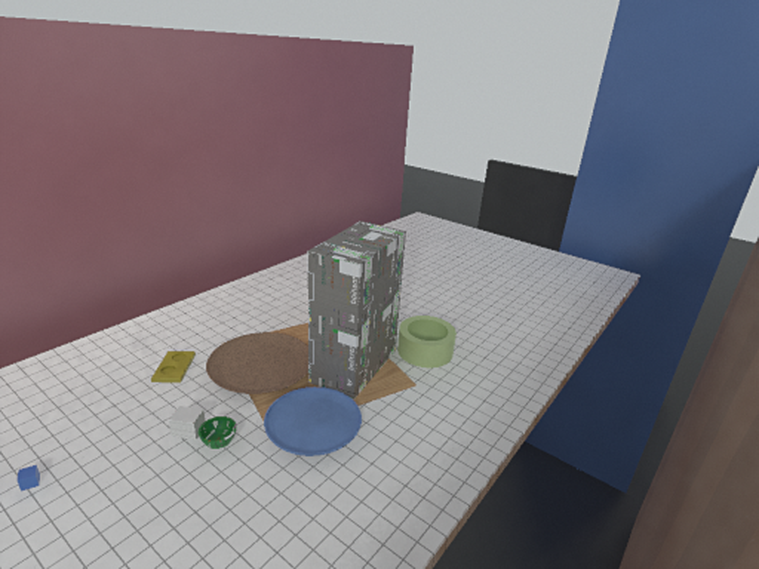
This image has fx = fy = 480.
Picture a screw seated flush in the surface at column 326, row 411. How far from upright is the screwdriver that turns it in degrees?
0°
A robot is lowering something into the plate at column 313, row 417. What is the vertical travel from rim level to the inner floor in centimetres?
1 centimetre
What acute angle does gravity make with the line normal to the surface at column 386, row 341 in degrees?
90°
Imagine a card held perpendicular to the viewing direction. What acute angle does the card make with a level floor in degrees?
64°
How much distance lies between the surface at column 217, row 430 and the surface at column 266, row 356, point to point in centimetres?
19 centimetres
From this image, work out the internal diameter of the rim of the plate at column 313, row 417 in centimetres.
14 centimetres
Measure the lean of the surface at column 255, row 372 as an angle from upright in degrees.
90°
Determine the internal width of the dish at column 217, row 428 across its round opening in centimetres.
5 centimetres
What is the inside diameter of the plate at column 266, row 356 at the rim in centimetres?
18 centimetres
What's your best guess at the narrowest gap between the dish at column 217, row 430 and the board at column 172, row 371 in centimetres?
13 centimetres
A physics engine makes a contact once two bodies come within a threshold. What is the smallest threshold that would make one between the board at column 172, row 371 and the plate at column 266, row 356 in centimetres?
3 centimetres
